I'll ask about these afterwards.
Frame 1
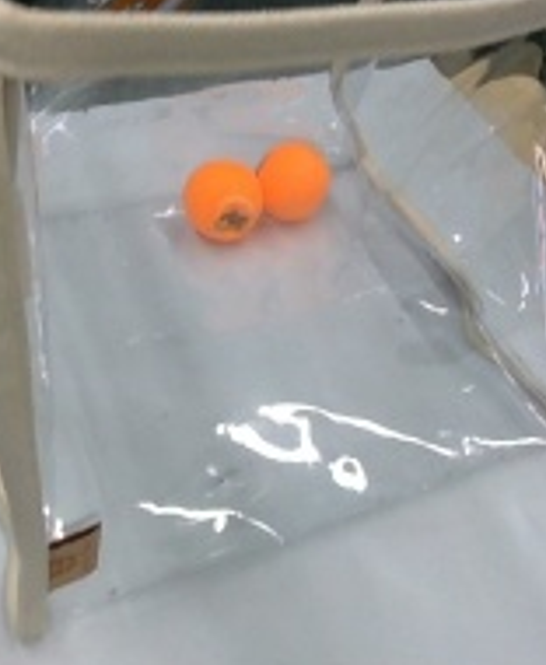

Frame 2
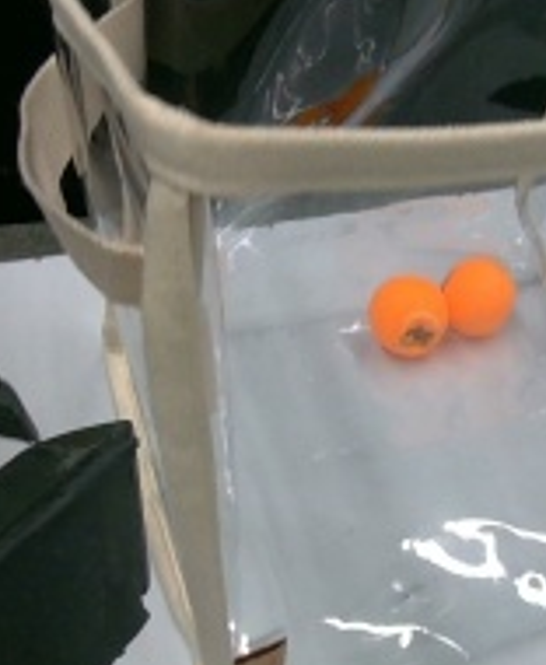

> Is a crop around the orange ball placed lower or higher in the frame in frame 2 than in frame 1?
lower
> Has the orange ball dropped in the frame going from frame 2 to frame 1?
no
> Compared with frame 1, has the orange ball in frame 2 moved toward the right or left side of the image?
right
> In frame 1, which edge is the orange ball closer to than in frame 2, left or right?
left
